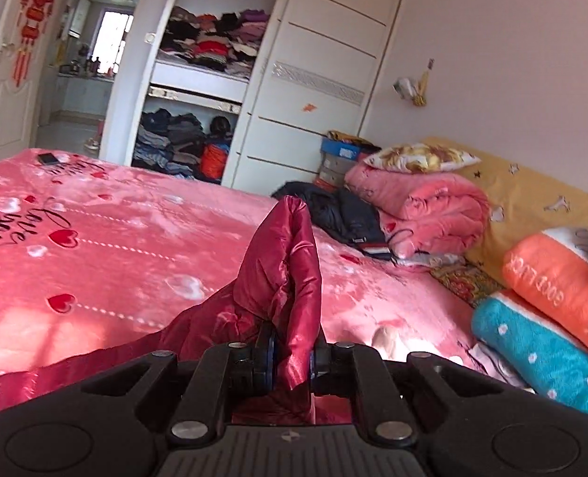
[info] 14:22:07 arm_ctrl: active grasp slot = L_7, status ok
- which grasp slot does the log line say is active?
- L_7
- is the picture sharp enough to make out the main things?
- yes, it's fairly clear
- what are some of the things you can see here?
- bed, pillows, folded quilt, wardrobe, clothes
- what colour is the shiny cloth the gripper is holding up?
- dark red
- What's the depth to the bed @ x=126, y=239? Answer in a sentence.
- The estimated depth of the bed @ x=126, y=239 from the camera is 76.7 centimeters.
